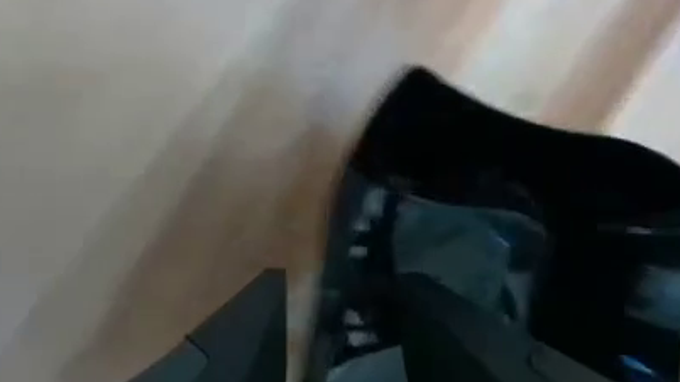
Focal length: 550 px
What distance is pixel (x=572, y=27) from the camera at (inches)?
Pixel (x=572, y=27) is at a depth of 6 inches.
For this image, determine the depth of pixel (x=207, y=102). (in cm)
In this image, the depth of pixel (x=207, y=102) is roughly 12 centimetres.
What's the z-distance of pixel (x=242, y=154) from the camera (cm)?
The range from the camera to pixel (x=242, y=154) is 13 centimetres.
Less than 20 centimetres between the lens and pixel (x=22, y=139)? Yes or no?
Yes.
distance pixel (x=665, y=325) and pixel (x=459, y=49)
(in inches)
The Euclidean distance from pixel (x=665, y=325) to pixel (x=459, y=49) measures 3 inches.
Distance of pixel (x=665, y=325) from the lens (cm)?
Pixel (x=665, y=325) appears at a camera distance of 12 centimetres.
